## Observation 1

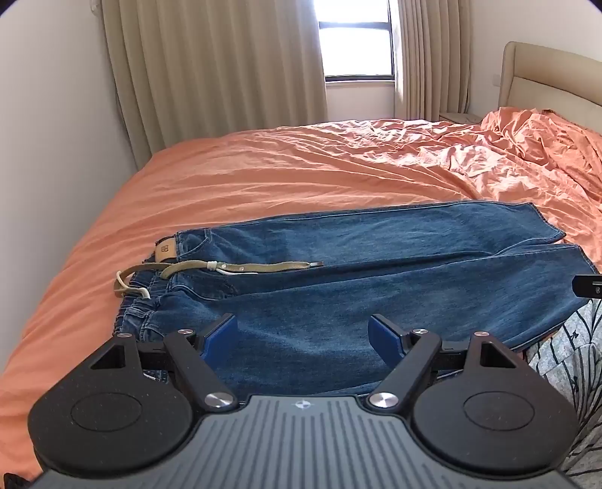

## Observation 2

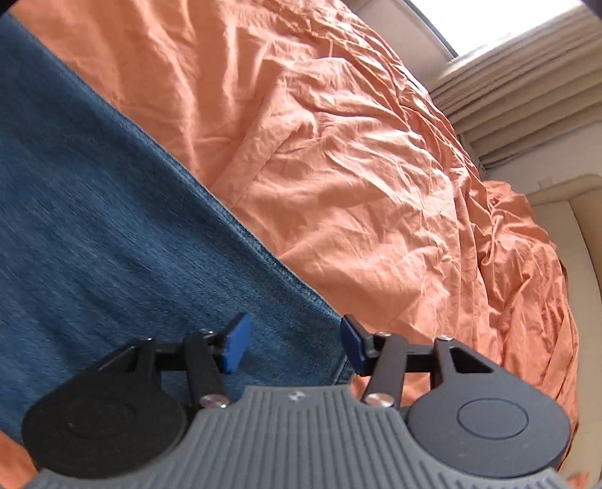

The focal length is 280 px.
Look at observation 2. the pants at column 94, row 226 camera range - 0.13m.
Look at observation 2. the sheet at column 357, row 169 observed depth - 0.31m.
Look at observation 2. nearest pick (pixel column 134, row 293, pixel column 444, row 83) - Pixel column 134, row 293.
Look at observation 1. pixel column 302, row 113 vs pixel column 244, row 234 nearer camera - Pixel column 244, row 234.
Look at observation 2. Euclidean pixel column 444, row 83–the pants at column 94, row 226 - 1.54m.
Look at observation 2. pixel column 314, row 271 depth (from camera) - 0.23m.
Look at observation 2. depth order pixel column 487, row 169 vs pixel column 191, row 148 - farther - Pixel column 487, row 169.
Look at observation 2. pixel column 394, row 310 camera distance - 0.27m.
